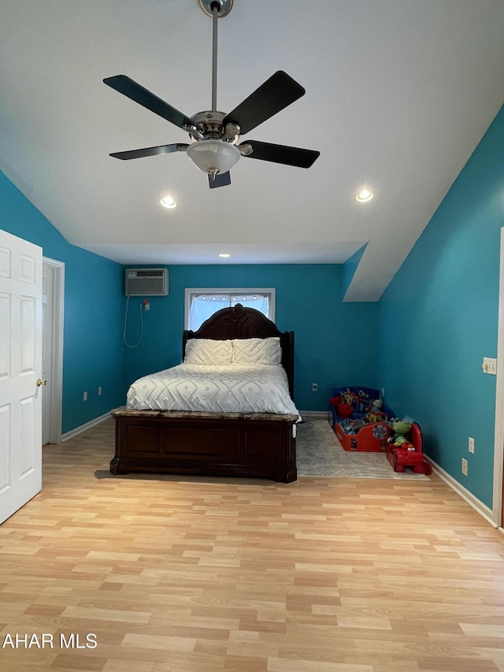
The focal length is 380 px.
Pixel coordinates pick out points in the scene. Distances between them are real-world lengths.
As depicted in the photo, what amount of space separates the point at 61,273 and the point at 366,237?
318 centimetres

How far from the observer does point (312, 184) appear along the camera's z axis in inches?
127

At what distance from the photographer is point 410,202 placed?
335 cm

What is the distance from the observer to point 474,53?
2217 mm

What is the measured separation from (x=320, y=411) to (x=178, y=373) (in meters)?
2.50

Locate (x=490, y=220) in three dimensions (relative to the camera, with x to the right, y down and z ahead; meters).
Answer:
(1.57, -0.76, 2.52)

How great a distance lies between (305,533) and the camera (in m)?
2.30

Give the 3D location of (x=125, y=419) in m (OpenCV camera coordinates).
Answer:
(-1.07, 0.71, 3.24)

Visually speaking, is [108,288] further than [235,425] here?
Yes

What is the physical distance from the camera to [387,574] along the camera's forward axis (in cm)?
192

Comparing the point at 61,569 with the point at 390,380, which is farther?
the point at 390,380

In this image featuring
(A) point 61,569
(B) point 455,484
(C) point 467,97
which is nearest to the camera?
(A) point 61,569

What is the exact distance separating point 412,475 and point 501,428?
111 centimetres

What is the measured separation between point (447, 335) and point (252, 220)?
2027mm

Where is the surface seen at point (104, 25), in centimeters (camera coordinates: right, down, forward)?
(-81, -170, 211)

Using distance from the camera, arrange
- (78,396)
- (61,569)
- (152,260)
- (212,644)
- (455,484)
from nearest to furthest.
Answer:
(212,644)
(61,569)
(455,484)
(78,396)
(152,260)

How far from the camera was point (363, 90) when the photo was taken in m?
2.45

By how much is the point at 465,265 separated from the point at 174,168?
238 centimetres

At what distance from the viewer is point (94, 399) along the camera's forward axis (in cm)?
486

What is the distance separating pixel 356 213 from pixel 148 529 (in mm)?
3058

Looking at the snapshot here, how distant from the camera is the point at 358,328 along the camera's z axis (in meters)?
5.48

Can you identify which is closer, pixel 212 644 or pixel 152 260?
pixel 212 644

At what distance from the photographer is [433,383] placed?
3.41 m
